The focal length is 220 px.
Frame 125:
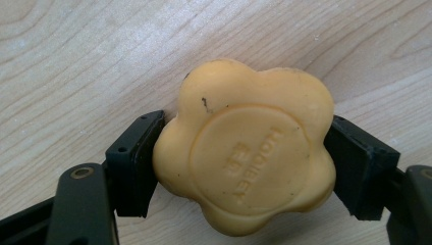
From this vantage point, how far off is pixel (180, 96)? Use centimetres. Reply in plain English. Pixel (180, 96) sits 6.4 cm from the camera.
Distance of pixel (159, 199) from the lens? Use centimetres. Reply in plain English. The camera is separated from pixel (159, 199) by 11.3 cm.
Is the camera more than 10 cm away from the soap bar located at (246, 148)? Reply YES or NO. NO
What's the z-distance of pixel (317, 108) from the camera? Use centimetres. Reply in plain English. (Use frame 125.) The range from the camera to pixel (317, 108) is 6.1 cm.
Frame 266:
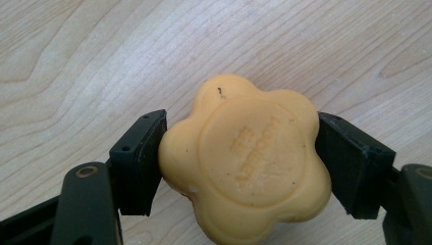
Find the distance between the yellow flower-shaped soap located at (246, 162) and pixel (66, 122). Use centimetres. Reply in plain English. A straight line from the yellow flower-shaped soap located at (246, 162) to pixel (66, 122) would be 11.8 cm long.
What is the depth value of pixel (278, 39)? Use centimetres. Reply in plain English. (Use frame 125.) Pixel (278, 39) has a depth from the camera of 9.1 cm.
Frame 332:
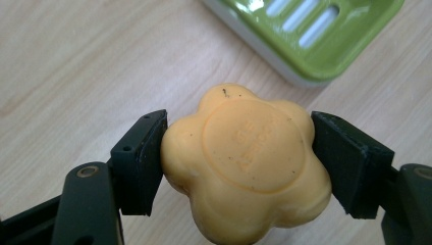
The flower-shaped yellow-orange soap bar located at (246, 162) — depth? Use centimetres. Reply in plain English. As far as I can tell, the flower-shaped yellow-orange soap bar located at (246, 162) is 6.7 cm from the camera.
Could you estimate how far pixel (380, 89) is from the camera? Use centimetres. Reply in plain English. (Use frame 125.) Pixel (380, 89) sits 9.6 cm from the camera.
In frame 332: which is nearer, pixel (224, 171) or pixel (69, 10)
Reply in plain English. In the depth comparison of pixel (224, 171) and pixel (69, 10), the closer one is pixel (224, 171).
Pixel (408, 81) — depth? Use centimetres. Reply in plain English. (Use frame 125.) The distance between the lens and pixel (408, 81) is 9.5 cm.
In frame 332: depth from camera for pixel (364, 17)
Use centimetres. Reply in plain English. The camera is separated from pixel (364, 17) by 15.3 cm.
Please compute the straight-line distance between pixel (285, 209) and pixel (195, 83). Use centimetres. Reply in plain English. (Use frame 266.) The distance separating pixel (285, 209) and pixel (195, 83) is roughly 8.5 cm.
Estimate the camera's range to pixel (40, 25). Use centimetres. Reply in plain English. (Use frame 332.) The picture puts pixel (40, 25) at a depth of 16.9 cm.
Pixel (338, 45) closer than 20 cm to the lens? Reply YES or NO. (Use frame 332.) YES
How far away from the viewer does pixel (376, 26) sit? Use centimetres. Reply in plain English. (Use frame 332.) Seen from the camera, pixel (376, 26) lies at a depth of 14.1 cm.
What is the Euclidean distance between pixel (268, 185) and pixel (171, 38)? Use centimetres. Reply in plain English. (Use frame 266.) Measured in 3D, the distance from pixel (268, 185) to pixel (171, 38) is 9.5 cm.
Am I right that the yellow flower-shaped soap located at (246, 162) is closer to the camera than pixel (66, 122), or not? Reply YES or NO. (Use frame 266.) YES
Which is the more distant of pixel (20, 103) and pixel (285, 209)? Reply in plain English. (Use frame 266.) Comparing pixel (20, 103) with pixel (285, 209), the object at greater depth is pixel (20, 103).
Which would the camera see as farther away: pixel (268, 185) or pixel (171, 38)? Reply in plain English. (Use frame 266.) Between pixel (268, 185) and pixel (171, 38), the one lying at greater depth is pixel (171, 38).
